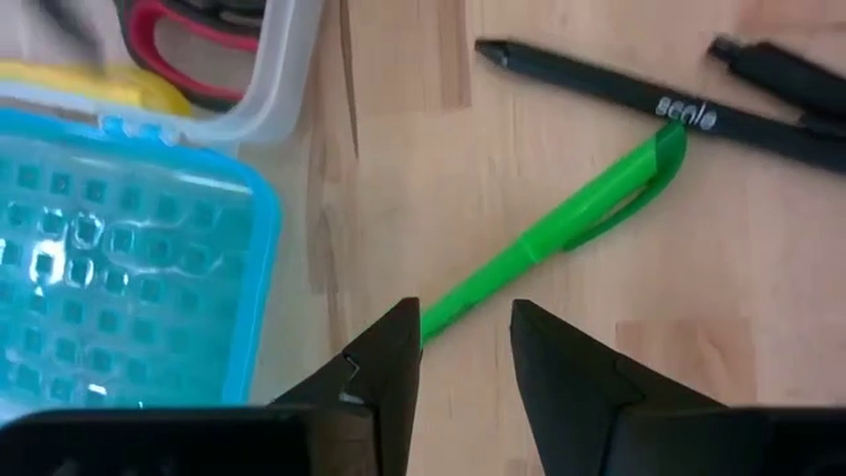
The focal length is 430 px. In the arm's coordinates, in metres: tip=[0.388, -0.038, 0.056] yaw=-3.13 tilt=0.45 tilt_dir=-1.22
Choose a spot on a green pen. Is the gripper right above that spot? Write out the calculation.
Green pen: pixel (569, 226)
Spot straight below the gripper: (474, 303)
Gap right in the image ≈ 0.032 m
Gap up in the image ≈ 0.027 m
Image right, in the arm's axes = (cos(yaw), sin(yaw)) = (cos(-3.13), sin(-3.13)) = (-1.000, -0.012)
Image up, in the arm's axes = (-sin(yaw), cos(yaw)) = (0.012, -1.000)
Move = gap right · image right + gap up · image up = 0.032 · (-1.000, -0.012) + 0.027 · (0.012, -1.000) = (-0.032, -0.027) m
Target = tip + move = (0.388, -0.038) + (-0.032, -0.027) = (0.356, -0.065) m
Length of the move = √((-0.032)² + (-0.027)²) = 0.042 m
Lined up (within 0.02 m)? 0.042 ≥ 0.02, so no
